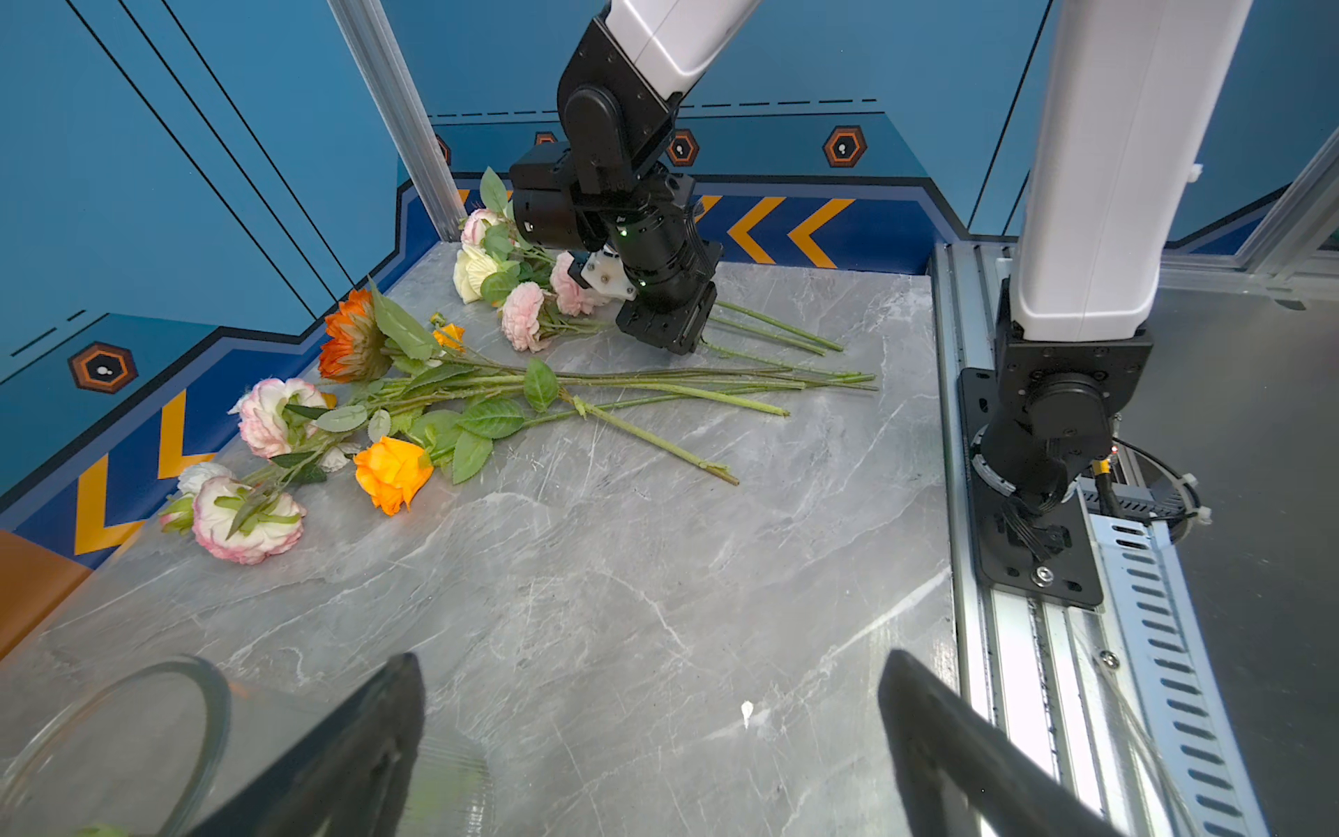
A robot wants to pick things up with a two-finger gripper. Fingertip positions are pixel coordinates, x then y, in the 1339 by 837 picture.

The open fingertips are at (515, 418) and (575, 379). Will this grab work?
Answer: Yes

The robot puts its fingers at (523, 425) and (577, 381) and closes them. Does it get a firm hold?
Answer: Yes

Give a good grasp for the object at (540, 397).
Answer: [[563, 429], [593, 398]]

